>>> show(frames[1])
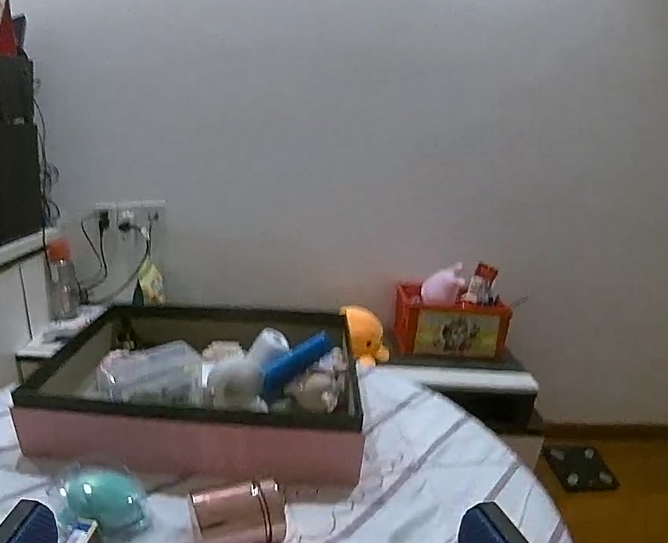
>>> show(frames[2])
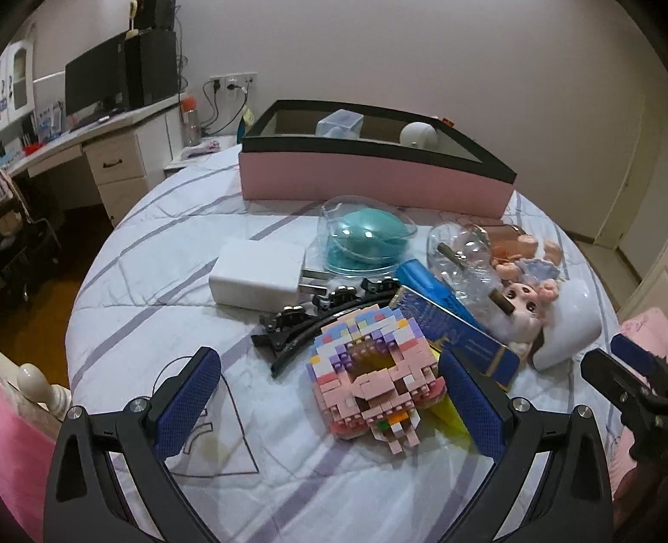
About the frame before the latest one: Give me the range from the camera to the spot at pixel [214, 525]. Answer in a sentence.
That's 0.23 m.
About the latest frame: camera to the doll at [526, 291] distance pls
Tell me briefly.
About 0.13 m.
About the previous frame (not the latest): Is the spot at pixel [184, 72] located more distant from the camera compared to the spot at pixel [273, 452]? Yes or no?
Yes
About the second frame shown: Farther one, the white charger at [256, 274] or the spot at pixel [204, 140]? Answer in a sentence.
The spot at pixel [204, 140], it's more distant.
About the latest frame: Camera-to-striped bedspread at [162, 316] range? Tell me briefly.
About 0.12 m.
